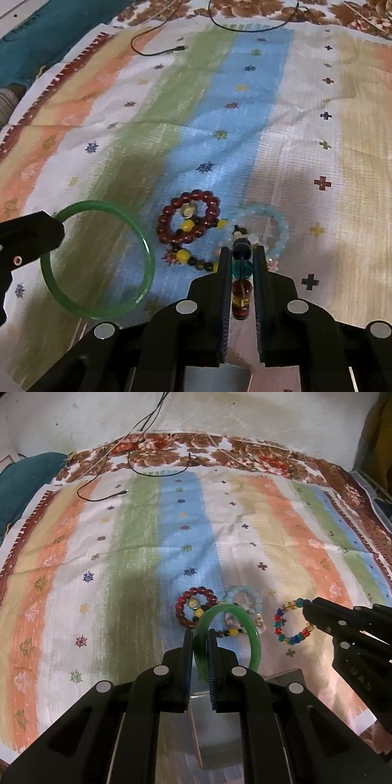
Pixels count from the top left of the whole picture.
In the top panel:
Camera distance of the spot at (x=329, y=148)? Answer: 29.6 cm.
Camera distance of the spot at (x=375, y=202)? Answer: 24.5 cm.
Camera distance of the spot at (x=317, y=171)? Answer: 28.3 cm.
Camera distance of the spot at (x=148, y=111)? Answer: 41.7 cm.
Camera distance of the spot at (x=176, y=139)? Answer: 36.4 cm.
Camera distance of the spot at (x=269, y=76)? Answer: 40.7 cm.
